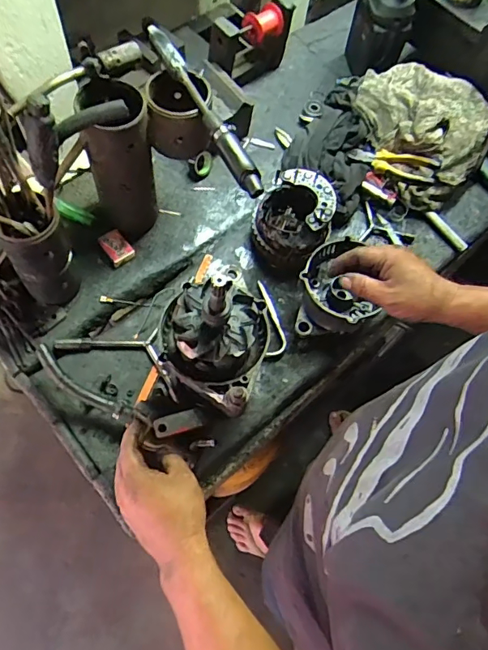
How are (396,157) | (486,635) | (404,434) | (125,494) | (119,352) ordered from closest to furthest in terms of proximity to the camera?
(486,635)
(404,434)
(125,494)
(119,352)
(396,157)

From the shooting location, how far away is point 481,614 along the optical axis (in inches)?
8.16

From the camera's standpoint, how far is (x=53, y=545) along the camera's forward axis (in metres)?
1.369

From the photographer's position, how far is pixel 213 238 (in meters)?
0.833

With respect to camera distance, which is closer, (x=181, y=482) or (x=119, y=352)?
(x=181, y=482)

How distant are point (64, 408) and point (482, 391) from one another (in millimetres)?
558

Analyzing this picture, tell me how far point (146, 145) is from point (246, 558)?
1165mm

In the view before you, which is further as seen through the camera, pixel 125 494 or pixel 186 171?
pixel 186 171

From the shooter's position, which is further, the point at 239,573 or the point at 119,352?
the point at 239,573

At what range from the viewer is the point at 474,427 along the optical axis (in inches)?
12.25

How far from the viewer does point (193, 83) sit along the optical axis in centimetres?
64.6

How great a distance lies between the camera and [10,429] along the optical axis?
1.497m

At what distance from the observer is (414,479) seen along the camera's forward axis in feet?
1.059

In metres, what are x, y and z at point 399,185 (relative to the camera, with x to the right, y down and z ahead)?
(0.274, -0.247, 0.848)

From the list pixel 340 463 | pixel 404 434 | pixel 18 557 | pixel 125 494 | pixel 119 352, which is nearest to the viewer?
pixel 404 434

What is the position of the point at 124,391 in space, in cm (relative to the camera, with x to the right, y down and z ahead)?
(-17.8, 10.0, 71.5)

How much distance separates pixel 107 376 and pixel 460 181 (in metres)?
0.691

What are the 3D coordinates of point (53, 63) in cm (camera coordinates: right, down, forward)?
(-34.2, -47.0, 86.4)

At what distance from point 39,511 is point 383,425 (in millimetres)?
1315

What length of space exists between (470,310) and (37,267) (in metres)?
0.543

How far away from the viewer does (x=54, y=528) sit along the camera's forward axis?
1.392 metres

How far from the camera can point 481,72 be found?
837 millimetres

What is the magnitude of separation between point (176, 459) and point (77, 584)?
1022mm
